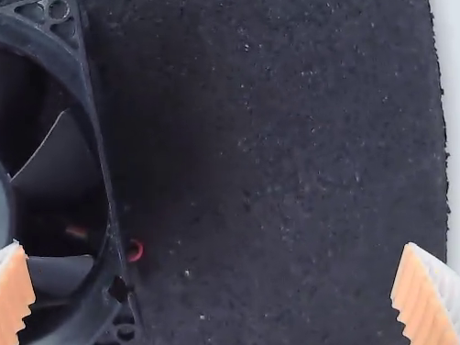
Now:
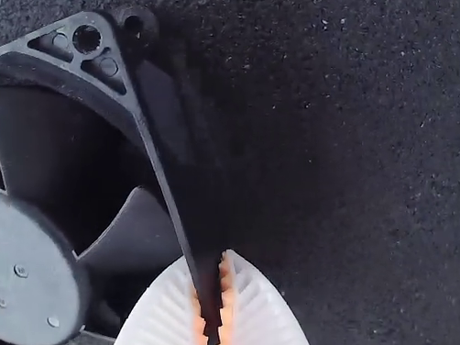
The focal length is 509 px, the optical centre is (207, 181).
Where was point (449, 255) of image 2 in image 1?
[334, 243]
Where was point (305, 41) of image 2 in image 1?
[227, 59]
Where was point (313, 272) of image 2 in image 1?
[219, 251]
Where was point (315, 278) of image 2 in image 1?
[220, 257]
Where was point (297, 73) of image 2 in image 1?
[218, 83]
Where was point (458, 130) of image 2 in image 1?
[342, 137]
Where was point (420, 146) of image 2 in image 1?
[310, 147]
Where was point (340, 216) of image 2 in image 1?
[243, 202]
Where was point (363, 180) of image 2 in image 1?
[263, 172]
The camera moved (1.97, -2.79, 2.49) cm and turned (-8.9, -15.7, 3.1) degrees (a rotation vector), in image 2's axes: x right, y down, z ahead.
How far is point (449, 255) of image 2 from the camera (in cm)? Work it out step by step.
Same point in image 1: (334, 243)
Lens distortion: too large to triangulate
Estimated depth ≈ 12.5 cm
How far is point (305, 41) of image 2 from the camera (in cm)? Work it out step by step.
Same point in image 1: (227, 59)
Lens distortion: too large to triangulate
Estimated depth ≈ 10.7 cm
